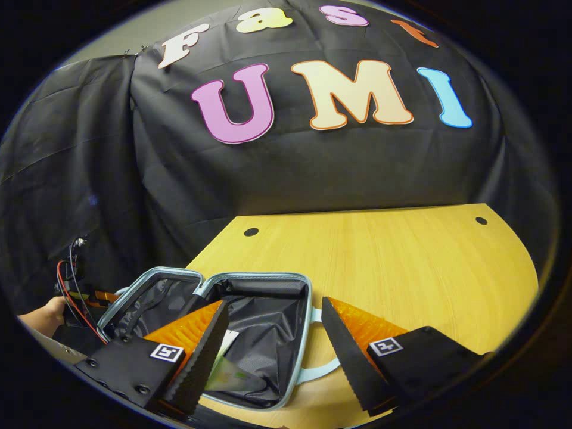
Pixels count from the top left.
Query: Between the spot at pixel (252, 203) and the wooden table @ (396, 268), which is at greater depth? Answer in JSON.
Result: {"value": "spot at pixel (252, 203)"}
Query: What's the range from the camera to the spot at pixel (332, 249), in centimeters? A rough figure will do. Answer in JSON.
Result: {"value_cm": 54}
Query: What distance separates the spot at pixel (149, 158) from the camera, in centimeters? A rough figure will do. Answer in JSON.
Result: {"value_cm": 66}
